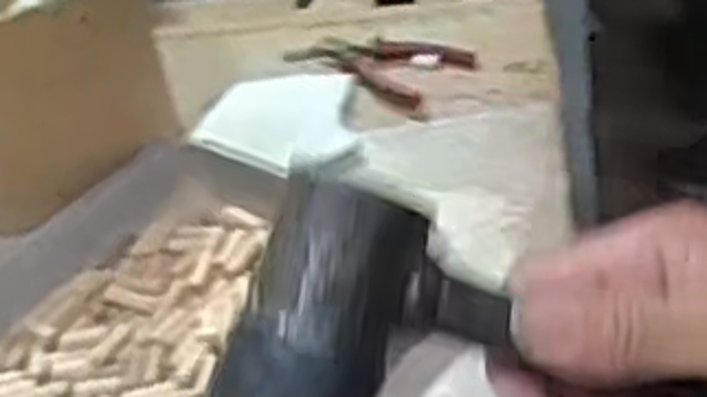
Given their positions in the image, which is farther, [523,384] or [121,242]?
[121,242]

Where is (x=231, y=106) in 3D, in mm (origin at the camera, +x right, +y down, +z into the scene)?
(-99, -76, 1122)

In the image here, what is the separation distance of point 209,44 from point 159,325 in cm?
38.4

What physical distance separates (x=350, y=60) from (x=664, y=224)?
838 mm

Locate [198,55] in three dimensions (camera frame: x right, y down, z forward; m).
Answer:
(-0.145, -0.135, 1.293)

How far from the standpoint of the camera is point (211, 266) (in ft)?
3.334

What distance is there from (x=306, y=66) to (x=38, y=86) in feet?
0.931

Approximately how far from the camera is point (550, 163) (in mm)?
1075

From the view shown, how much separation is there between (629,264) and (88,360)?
633 mm

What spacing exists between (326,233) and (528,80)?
82.7 cm

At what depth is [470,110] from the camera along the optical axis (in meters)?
1.157

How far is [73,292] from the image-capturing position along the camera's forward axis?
0.996 meters

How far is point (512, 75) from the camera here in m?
1.178

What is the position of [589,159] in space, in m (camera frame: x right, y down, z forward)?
(0.334, -0.056, 1.880)

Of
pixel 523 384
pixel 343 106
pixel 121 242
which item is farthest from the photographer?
pixel 343 106

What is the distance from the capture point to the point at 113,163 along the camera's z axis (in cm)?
111.4

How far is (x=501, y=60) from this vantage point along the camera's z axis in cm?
118.7

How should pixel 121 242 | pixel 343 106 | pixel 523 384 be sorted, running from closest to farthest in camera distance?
1. pixel 523 384
2. pixel 121 242
3. pixel 343 106

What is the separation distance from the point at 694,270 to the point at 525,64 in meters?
0.816

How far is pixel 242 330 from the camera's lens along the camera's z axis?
0.377 metres

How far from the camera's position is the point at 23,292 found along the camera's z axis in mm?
1021

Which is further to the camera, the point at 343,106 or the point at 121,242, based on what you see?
the point at 343,106
